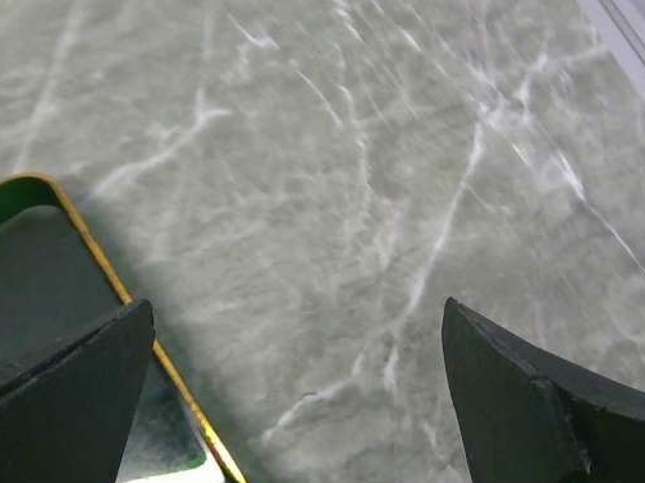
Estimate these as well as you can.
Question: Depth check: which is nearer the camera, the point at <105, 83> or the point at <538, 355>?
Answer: The point at <538, 355> is in front.

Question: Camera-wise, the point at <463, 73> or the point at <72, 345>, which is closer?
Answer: The point at <72, 345>, by the look of it.

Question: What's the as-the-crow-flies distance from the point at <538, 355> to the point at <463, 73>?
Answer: About 25.2 cm, straight-line.

